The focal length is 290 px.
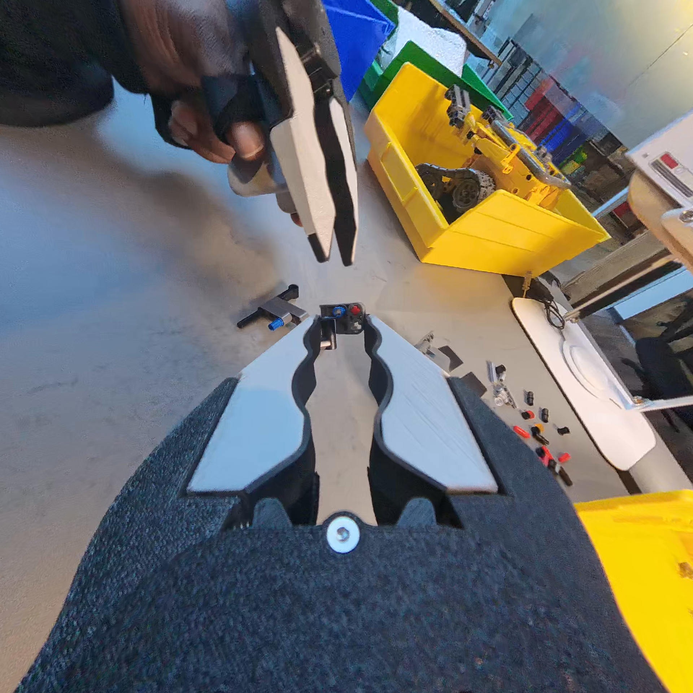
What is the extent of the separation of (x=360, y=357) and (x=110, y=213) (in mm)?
186

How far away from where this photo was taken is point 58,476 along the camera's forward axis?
0.378 feet

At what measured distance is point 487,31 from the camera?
4.320 meters

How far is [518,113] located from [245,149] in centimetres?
560.5

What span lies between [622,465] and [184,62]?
50.1 cm

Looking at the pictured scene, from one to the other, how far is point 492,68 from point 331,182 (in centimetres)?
600.1

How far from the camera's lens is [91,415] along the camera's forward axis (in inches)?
5.07

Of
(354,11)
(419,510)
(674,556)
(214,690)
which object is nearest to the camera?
(214,690)

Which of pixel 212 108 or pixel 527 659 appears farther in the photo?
pixel 212 108

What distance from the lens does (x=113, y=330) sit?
150 mm

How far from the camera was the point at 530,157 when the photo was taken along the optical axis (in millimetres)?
305

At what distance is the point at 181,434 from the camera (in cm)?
7.4

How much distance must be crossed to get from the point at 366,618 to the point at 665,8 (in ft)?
17.343

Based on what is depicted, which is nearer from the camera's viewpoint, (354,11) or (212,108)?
(212,108)

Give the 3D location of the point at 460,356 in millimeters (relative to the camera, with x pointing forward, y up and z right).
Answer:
(280, -9, 110)

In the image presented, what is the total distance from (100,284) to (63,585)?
0.442 ft

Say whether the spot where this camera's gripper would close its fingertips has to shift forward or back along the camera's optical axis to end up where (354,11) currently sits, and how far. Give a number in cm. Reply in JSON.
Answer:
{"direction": "forward", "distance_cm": 25.1}

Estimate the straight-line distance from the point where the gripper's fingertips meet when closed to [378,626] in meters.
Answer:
0.124

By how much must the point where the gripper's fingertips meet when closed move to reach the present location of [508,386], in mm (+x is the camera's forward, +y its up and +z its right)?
(139, -54, 162)

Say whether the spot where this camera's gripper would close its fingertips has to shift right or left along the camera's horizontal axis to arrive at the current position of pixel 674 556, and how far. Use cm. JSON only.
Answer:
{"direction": "right", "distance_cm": 30.9}

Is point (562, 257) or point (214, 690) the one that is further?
point (562, 257)

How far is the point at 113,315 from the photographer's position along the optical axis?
0.504ft

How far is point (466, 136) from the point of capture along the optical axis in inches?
13.13

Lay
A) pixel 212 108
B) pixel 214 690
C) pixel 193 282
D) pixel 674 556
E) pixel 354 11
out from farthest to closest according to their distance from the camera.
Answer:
pixel 354 11, pixel 674 556, pixel 193 282, pixel 212 108, pixel 214 690

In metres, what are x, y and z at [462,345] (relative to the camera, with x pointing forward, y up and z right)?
(0.290, 0.001, 0.116)

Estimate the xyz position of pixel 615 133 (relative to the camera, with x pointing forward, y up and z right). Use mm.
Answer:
(3161, 2321, 2930)

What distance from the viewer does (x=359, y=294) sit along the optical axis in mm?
254
